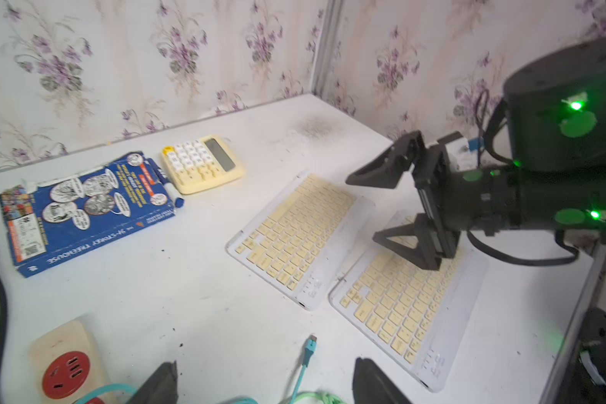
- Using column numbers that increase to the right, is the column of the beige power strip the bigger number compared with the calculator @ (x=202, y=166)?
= no
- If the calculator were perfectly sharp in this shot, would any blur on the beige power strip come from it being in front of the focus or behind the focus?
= in front of the focus
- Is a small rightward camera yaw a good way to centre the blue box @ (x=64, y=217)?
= no
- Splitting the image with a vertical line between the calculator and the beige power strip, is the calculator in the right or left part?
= right
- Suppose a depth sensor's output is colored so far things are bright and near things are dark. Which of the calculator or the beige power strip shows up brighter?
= the calculator
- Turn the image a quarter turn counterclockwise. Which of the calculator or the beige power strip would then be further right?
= the beige power strip
